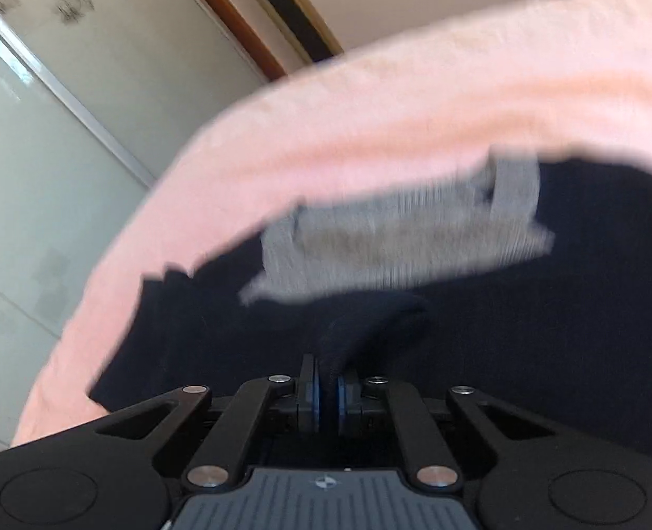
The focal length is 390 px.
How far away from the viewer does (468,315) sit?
0.545 ft

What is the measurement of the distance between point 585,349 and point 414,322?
71mm

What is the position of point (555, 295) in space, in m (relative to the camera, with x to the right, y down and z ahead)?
(0.099, 0.013, 0.148)

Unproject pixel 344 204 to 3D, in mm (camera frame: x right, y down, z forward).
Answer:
(14, -45, 288)

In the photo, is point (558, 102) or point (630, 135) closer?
point (630, 135)

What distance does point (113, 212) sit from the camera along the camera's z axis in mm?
875

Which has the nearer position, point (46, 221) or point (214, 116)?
point (46, 221)

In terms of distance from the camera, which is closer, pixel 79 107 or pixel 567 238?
pixel 567 238

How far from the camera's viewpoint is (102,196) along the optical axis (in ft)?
2.800

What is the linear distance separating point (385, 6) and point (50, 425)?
1.400m

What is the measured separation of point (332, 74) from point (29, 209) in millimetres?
703

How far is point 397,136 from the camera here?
1.022 ft

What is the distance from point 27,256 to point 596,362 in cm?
93.1

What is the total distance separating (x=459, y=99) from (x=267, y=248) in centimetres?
20.3

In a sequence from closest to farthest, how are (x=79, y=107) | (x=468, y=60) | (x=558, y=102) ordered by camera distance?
(x=558, y=102), (x=468, y=60), (x=79, y=107)

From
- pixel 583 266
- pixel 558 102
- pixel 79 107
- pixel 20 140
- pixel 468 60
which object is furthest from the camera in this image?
pixel 79 107

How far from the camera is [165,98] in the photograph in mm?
1056

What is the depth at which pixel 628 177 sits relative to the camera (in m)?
0.156

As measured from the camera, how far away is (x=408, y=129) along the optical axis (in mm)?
308

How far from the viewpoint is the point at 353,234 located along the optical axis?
258 millimetres

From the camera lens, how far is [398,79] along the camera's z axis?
38.9 cm

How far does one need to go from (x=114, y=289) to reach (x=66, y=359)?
12.7 cm

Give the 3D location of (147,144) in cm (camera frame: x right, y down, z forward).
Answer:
(-50.3, -34.1, 98.7)
